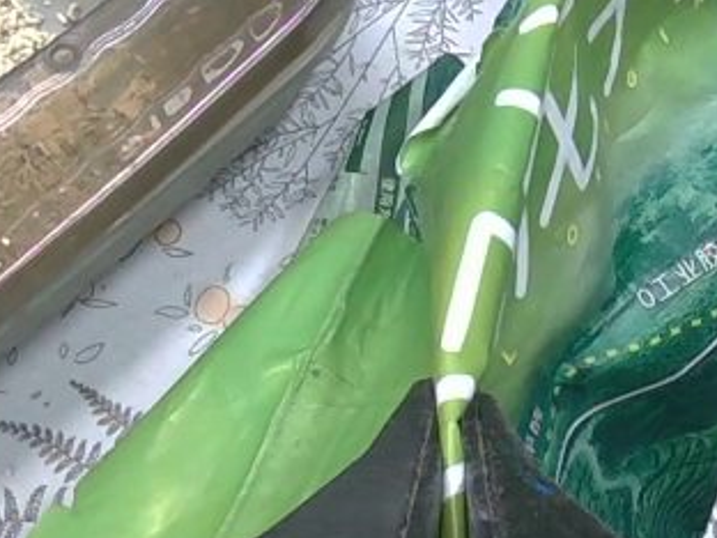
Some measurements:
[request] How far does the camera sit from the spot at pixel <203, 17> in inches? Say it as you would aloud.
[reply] nine inches
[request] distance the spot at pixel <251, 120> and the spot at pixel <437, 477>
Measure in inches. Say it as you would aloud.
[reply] seven inches
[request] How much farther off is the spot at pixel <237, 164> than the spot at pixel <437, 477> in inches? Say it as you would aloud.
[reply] eight inches
